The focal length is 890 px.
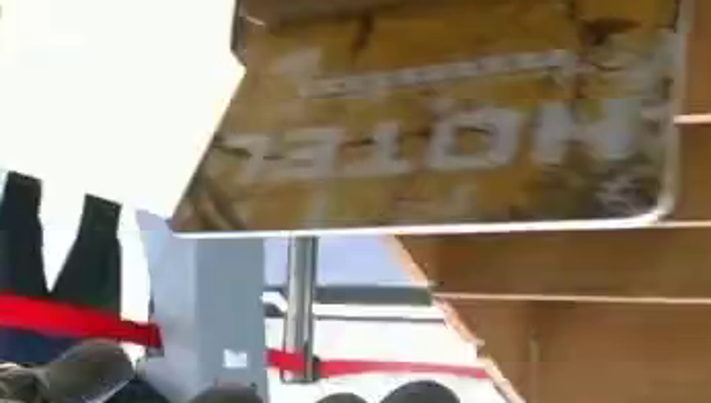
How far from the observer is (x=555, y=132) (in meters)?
0.089

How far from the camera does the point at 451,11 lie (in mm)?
110

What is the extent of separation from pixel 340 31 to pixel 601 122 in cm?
4.1

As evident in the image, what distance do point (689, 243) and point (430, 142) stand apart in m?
0.084

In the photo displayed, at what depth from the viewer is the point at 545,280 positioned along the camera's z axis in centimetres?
17.2

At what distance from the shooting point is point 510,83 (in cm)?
9.7

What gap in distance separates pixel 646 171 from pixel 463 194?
0.65 inches

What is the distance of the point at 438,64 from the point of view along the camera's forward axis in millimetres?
103

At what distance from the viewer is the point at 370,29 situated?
114 mm

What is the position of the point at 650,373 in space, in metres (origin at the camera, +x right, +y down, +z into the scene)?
(0.064, 0.038, 0.209)

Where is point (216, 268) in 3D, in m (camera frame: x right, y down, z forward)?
(-0.254, 0.121, 1.597)

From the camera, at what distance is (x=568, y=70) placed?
0.095 m

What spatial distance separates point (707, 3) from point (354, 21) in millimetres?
49

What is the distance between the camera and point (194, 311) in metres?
1.542

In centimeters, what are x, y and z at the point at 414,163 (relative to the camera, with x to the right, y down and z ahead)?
(0.6, -0.4, 9.4)

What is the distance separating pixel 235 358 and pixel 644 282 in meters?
1.486

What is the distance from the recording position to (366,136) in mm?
100

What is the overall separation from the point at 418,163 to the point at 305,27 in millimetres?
36
